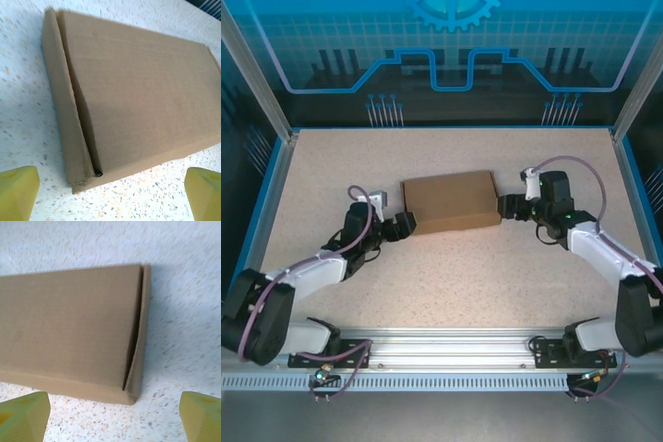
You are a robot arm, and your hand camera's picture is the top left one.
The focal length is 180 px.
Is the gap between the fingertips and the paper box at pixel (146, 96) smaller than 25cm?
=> Yep
